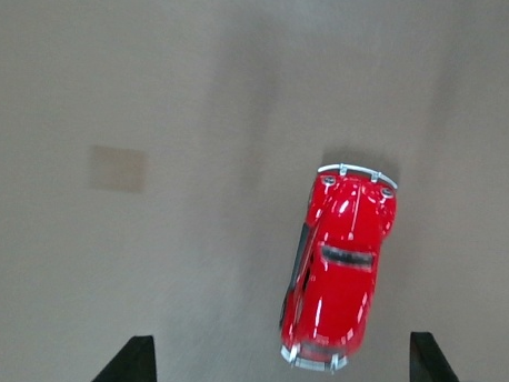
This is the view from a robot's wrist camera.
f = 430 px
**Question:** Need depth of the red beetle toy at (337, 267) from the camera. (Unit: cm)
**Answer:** Roughly 20.7 cm from the viewpoint.

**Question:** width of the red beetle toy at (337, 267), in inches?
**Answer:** About 1.7 in.

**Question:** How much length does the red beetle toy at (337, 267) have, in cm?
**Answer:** 12.1 cm, roughly.

